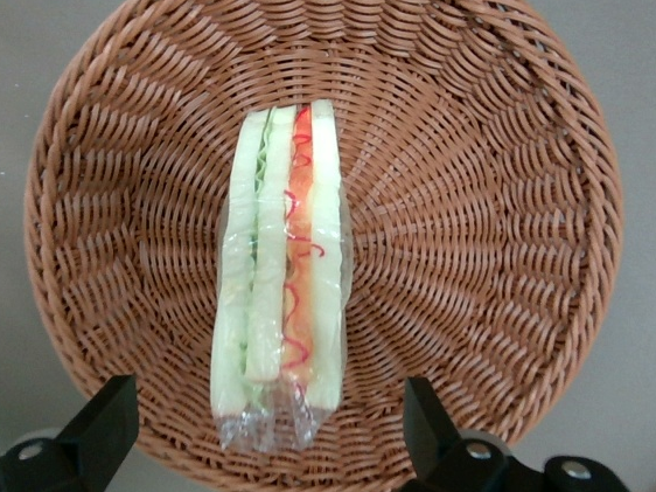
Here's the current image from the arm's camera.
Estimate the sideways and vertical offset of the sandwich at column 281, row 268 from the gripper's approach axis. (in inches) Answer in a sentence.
The sideways and vertical offset from the gripper's axis to the sandwich at column 281, row 268 is 0.1in right and 1.5in up.
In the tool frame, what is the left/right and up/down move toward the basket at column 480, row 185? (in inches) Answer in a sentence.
To line the gripper up with the basket at column 480, row 185 in its own frame, it should move 4.4in right and 2.6in up.
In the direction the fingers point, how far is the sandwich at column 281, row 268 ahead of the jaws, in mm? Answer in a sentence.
The forward offset of the sandwich at column 281, row 268 from the gripper's fingertips along the tool axis is 24mm.
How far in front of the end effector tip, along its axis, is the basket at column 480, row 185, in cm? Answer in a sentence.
The axial distance from the jaws to the basket at column 480, row 185 is 10.5cm.
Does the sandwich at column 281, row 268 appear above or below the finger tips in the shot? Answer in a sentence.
In the shot, the sandwich at column 281, row 268 is above the finger tips.
